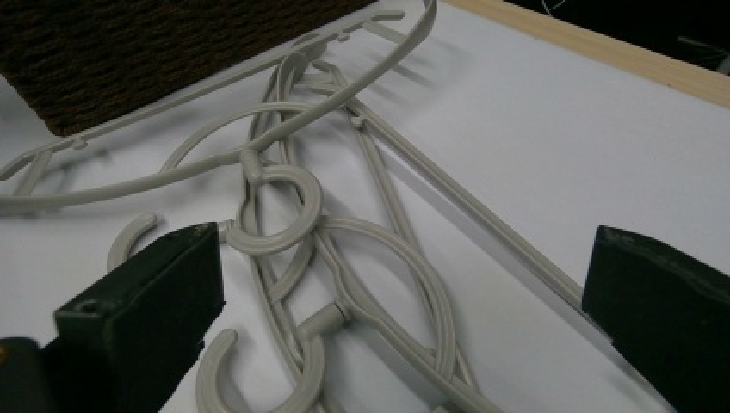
What's the camera's distance to the spot at 293,36? Answer in cm.
Answer:
about 41.7 cm
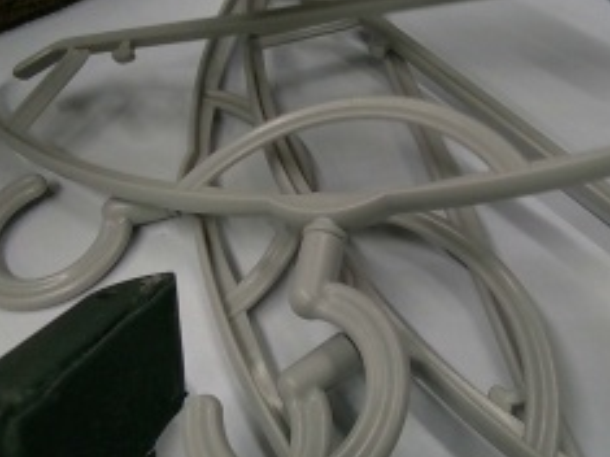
What's the camera's distance to the spot at 190,53? Answer in cm.
Answer:
about 31.3 cm
